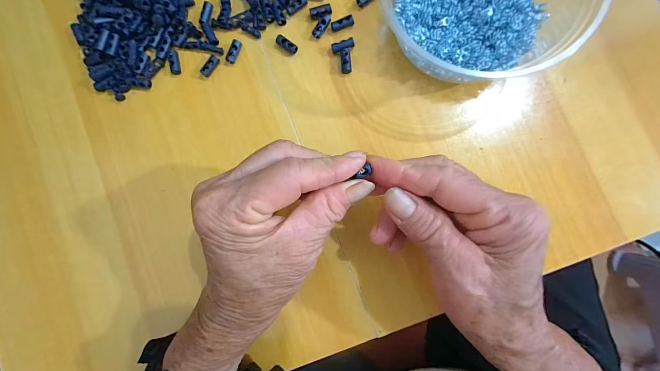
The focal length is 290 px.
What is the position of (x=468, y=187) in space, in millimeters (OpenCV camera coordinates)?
(70, 1, 148)

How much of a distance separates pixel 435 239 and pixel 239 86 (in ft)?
0.634

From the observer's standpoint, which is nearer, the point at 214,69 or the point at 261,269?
the point at 261,269

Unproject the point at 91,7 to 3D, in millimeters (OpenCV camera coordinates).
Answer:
(-201, -149, 246)

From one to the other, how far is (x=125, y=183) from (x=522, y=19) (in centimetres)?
32.8

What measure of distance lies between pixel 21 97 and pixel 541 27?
0.425 meters

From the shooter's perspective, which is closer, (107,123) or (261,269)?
(261,269)

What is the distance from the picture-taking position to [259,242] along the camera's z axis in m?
0.147

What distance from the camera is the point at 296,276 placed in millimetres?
158

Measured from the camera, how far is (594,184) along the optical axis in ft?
0.718

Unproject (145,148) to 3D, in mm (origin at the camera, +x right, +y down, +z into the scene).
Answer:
(-154, -31, 244)

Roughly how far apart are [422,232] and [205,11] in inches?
9.72

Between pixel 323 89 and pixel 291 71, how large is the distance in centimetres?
3.1

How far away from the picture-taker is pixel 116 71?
0.241 meters

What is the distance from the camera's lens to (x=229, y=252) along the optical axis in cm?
14.4

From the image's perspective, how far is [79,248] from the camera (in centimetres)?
24.2

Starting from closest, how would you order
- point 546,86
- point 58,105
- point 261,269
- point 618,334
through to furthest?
point 261,269
point 546,86
point 58,105
point 618,334

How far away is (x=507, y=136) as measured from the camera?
22.6cm

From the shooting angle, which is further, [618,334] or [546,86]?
[618,334]

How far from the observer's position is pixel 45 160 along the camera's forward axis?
0.249 metres

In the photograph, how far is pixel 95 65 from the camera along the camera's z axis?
241 millimetres

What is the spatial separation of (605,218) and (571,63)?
0.121m

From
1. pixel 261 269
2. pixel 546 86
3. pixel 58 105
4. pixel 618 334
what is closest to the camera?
pixel 261 269
